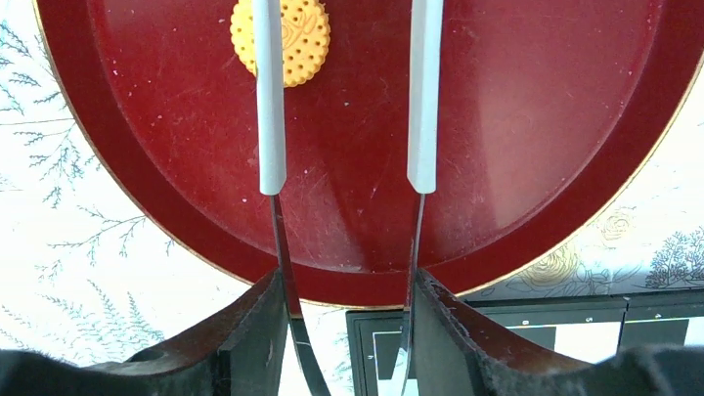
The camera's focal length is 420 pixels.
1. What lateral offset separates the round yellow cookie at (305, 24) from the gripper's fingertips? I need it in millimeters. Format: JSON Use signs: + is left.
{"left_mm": 21}
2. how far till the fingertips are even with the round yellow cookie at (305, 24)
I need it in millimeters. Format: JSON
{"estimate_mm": 118}
